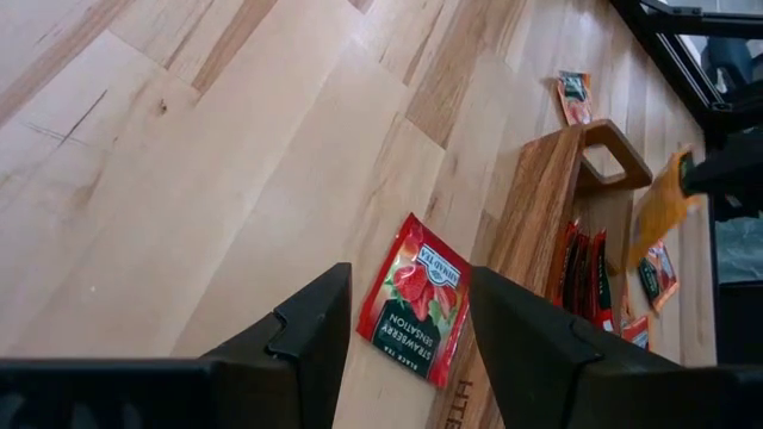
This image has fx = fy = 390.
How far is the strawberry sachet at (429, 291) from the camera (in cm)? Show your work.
Physical size ≈ 7.4 cm
Edge pixels: (395, 359), (452, 249)
Apparent size = √((452 − 395)² + (359 − 249)²) = 124 px
Distance = focal length × physical size / apparent size = 390 × 7.4 / 124 = 23.3 cm
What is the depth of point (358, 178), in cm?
21.5
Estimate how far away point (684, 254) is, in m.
0.461
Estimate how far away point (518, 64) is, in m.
0.335
